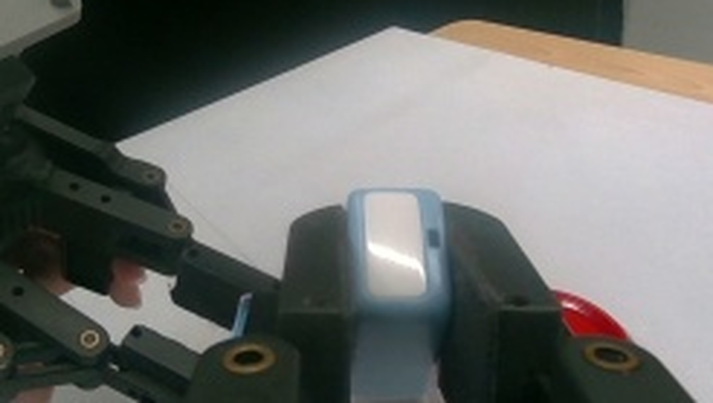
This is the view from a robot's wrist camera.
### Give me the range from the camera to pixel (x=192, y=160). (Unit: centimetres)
47.1

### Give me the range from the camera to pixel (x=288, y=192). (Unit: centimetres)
41.1

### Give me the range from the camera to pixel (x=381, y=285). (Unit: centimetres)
7.8

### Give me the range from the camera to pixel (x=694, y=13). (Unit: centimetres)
161.2

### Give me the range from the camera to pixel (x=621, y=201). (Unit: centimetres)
34.4

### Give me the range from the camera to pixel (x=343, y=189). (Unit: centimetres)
40.2

